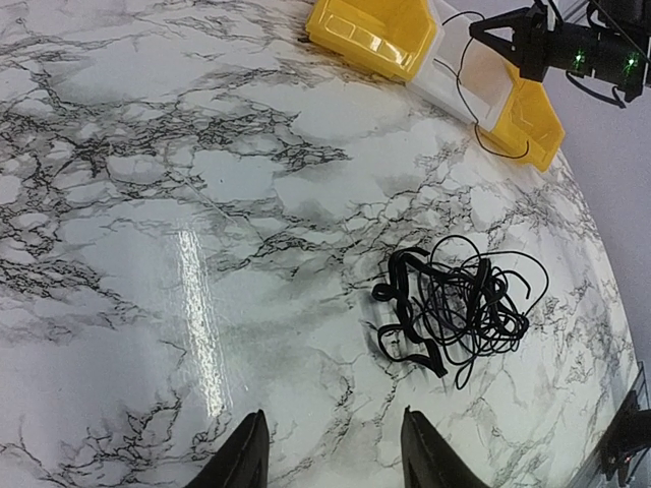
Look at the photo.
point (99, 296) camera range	155 mm
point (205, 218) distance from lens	201 mm
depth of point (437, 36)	298 mm
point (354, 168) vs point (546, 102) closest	point (354, 168)
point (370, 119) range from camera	306 mm
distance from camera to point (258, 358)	185 mm
